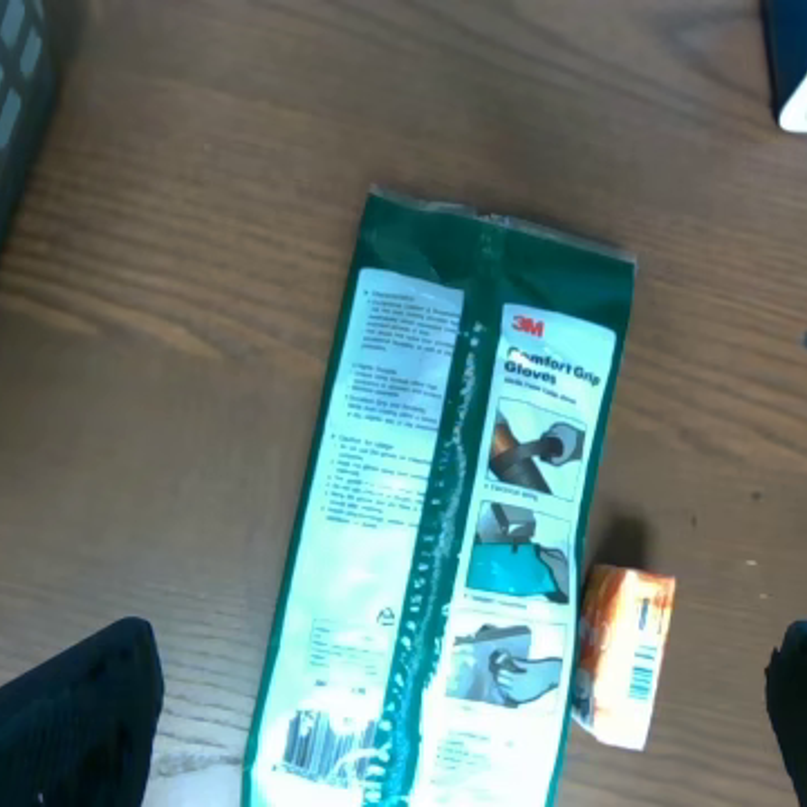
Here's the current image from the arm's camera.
est. length of the small orange box	7 cm.
the small orange box width estimate	4 cm.
the green glove package camera distance	31 cm.
lens-to-small orange box distance	32 cm.
